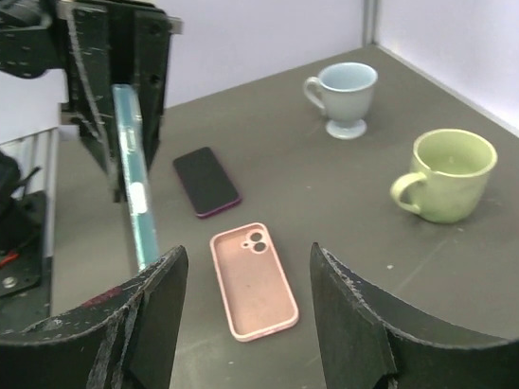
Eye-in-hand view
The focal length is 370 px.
<question>gripper aperture needed for the blue-grey mug seen at (x=344, y=97)? I need it in mm.</question>
<answer>94mm</answer>
<question>gripper aperture needed for the green mug seen at (x=448, y=175)? I need it in mm.</question>
<answer>89mm</answer>
<question>gripper aperture needed for the pink case? I need it in mm.</question>
<answer>78mm</answer>
<question>Is the dark phone or the green mug seen at (x=448, y=175) the nearer one?</question>
<answer>The green mug</answer>
<question>Can you tell how far the blue-grey mug seen at (x=344, y=97) is from the camera? I need it in mm.</question>
<answer>549mm</answer>
<question>Distance of the blue-grey mug seen at (x=344, y=97) relative to the pink case seen at (x=254, y=279)? I need it in mm.</question>
<answer>300mm</answer>
